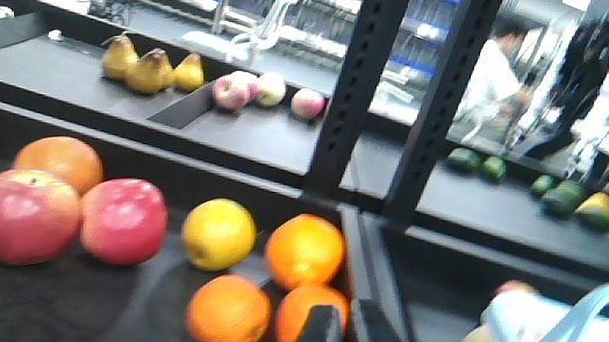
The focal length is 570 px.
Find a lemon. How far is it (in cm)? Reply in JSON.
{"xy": [220, 230], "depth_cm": 66.4}
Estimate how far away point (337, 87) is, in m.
0.811
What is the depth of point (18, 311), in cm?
52.6
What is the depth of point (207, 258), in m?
0.669
